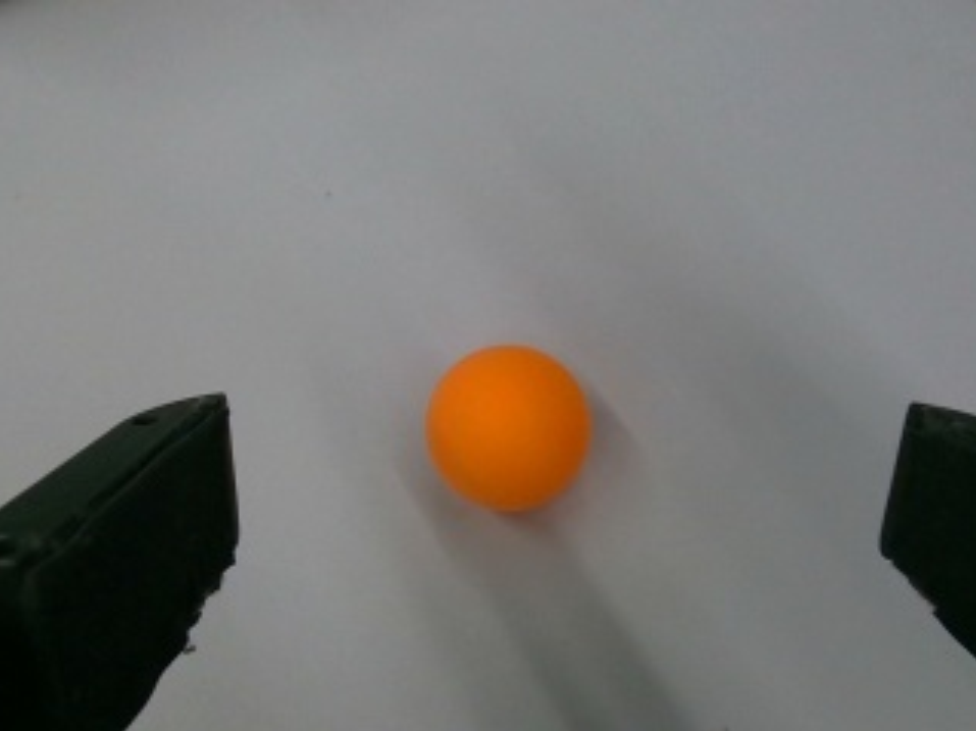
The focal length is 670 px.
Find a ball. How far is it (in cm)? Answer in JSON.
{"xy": [506, 426], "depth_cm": 14.6}
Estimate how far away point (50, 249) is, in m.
0.208
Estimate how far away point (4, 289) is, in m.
0.203
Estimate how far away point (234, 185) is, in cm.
21.7
